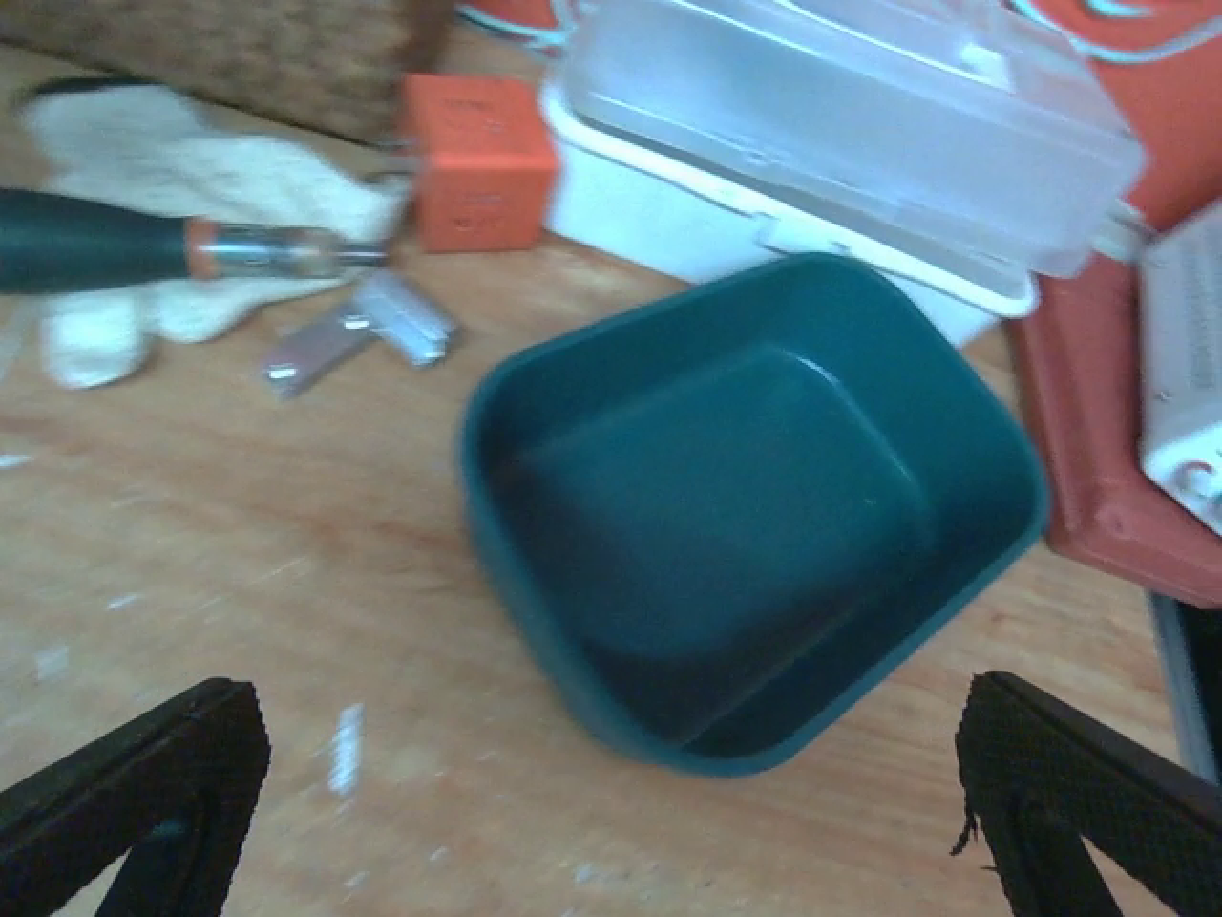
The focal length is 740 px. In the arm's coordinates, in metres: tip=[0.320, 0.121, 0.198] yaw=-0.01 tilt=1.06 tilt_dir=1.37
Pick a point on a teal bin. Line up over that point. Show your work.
Teal bin: pixel (745, 486)
Spot straight below the gripper: (438, 831)
Error right in the picture ≈ 0.125 m
Error up in the picture ≈ 0.150 m
Picture right, in the arm's axes = (cos(yaw), sin(yaw)) = (cos(-0.01), sin(-0.01)) = (1.000, -0.010)
Picture up, in the arm's axes = (-sin(yaw), cos(yaw)) = (0.010, 1.000)
Move = error right × picture right + error up × picture up = 0.125 × (1.000, -0.010) + 0.150 × (0.010, 1.000) = (0.127, 0.149) m
New position = tip + move = (0.320, 0.121) + (0.127, 0.149) = (0.447, 0.270) m
Length of the move = √(0.127² + 0.149²) = 0.196 m
Lined up already (within 0.02 m)? 0.196 ≥ 0.02, so no
